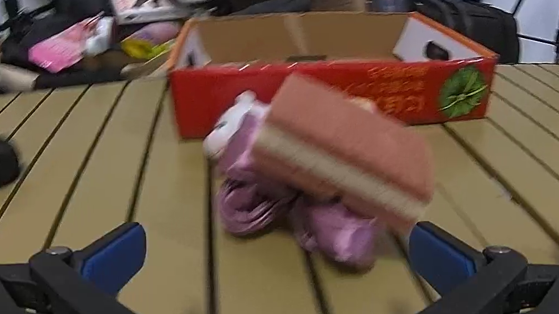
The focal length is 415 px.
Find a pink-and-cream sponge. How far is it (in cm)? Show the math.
Position in the image: (343, 163)
Edges: (266, 117), (433, 190)
Size in the image = √((433 - 266)² + (190 - 117)²) = 182 px
Actual size ≈ 9.5 cm
Distance = focal length · actual size / size in the image = 415 · 9.5 / 182 = 21.7 cm
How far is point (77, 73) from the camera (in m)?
0.61
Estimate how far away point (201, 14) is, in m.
0.68
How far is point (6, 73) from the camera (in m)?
0.61
